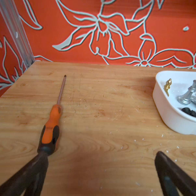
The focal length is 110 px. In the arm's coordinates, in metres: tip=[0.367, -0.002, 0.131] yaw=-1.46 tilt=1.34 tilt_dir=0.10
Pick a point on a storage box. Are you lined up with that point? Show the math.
Storage box: at (162, 108)
Where the gripper would land if lowered straight down: (98, 191)
Gap right in the picture ≈ 0.147 m
Gap up in the picture ≈ 0.135 m
Picture right, in the arm's axes = (cos(yaw), sin(yaw)) = (cos(-1.46), sin(-1.46)) = (0.111, -0.994)
Picture up, in the arm's axes = (-sin(yaw), cos(yaw)) = (0.994, 0.111)
Move = gap right × picture right + gap up × picture up = 0.147 × (0.111, -0.994) + 0.135 × (0.994, 0.111) = (0.151, -0.131) m
Goal = tip + move = (0.367, -0.002) + (0.151, -0.131) = (0.518, -0.133) m
Length of the move = √(0.151² + (-0.131)²) = 0.200 m
Lined up (within 0.02 m)? 0.200 ≥ 0.02, so no
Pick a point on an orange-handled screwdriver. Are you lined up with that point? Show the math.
Orange-handled screwdriver: at (51, 129)
Where the gripper would land if lowered straight down: (98, 191)
Gap right in the picture ≈ -0.092 m
Gap up in the picture ≈ 0.082 m
Picture right, in the arm's axes = (cos(yaw), sin(yaw)) = (cos(-1.46), sin(-1.46)) = (0.111, -0.994)
Picture up, in the arm's axes = (-sin(yaw), cos(yaw)) = (0.994, 0.111)
Move = gap right × picture right + gap up × picture up = -0.092 × (0.111, -0.994) + 0.082 × (0.994, 0.111) = (0.071, 0.101) m
Goal = tip + move = (0.367, -0.002) + (0.071, 0.101) = (0.438, 0.099) m
Length of the move = √(0.071² + 0.101²) = 0.123 m
Lined up (within 0.02 m)? 0.123 ≥ 0.02, so no
